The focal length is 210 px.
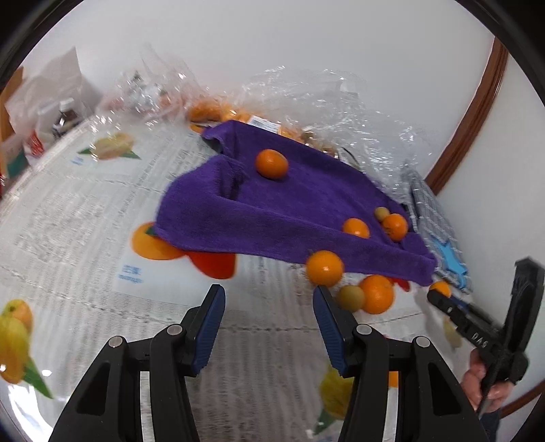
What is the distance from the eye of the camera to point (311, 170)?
33.6 centimetres

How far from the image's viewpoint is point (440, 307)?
0.561 ft

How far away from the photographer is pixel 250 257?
172 millimetres

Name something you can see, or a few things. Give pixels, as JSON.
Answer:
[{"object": "printed cloth", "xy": [85, 210]}]

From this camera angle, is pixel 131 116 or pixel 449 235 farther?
pixel 449 235

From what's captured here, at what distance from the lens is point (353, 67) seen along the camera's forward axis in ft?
1.151

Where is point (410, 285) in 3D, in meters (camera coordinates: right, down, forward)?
(0.202, 0.071, 0.245)

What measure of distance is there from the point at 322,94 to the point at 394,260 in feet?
1.227

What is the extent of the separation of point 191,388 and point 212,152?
0.875ft

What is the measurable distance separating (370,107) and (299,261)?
501 mm

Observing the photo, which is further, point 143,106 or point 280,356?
point 143,106

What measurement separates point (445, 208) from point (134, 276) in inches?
33.59

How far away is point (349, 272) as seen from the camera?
0.207 metres

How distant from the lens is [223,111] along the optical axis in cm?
34.2

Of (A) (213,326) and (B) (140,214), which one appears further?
(B) (140,214)

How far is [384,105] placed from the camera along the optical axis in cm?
42.3

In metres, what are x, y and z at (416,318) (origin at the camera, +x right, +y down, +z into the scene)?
(0.184, 0.103, 0.201)

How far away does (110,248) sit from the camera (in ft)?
0.392
